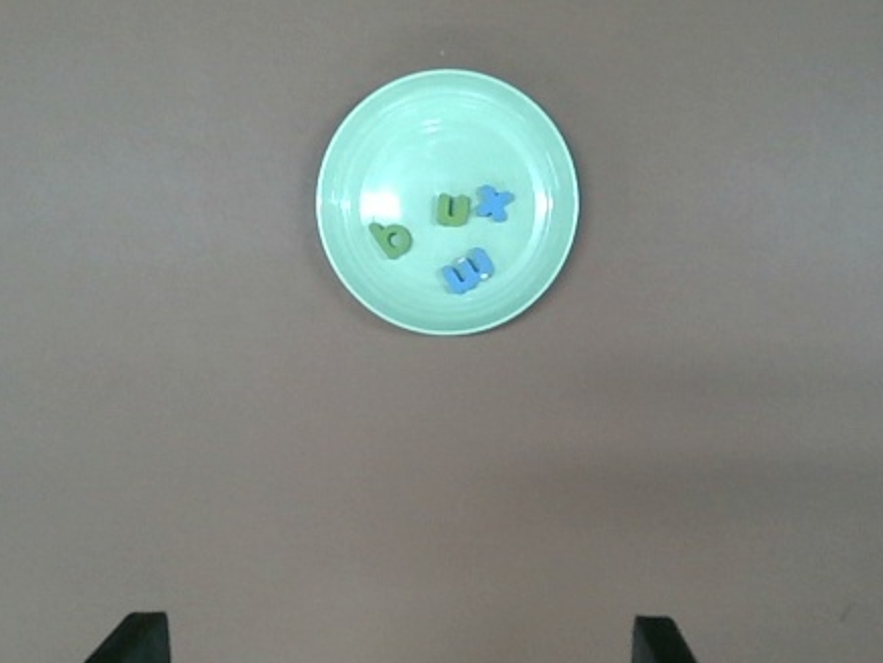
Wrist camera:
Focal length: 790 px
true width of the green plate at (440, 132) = 199 mm.
